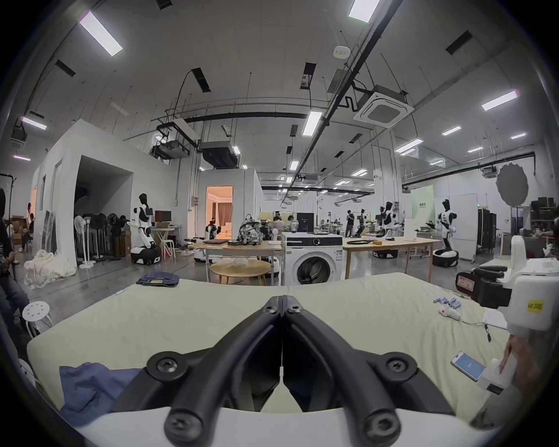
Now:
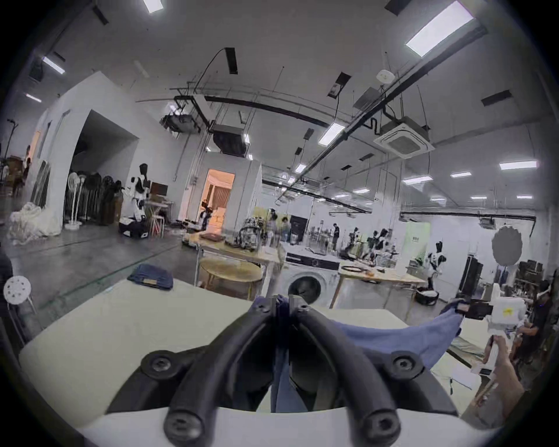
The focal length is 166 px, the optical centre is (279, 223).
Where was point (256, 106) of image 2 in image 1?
[235, 116]
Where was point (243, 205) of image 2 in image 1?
[247, 213]
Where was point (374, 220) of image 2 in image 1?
[379, 198]
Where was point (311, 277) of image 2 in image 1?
[317, 257]
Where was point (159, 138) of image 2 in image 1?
[152, 169]
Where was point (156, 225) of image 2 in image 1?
[166, 249]
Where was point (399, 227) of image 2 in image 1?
[404, 199]
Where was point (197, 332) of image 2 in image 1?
[198, 314]
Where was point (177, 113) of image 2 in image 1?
[164, 142]
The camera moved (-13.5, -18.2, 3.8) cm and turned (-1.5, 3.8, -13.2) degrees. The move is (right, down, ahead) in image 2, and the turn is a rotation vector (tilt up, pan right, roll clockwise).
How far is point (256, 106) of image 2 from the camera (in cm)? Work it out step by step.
Match in image 1: (235, 116)
Lens distortion: too large to triangulate
Depth: about 340.5 cm
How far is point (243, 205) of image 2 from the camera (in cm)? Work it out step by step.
Match in image 1: (247, 213)
Lens distortion: small
Without the rotation = (247, 213) rotated by (1.5, -3.8, 13.2) degrees = (239, 200)
Disparity in y = 200 - 205 = -5 px, too small to triangulate
Depth: about 631.9 cm
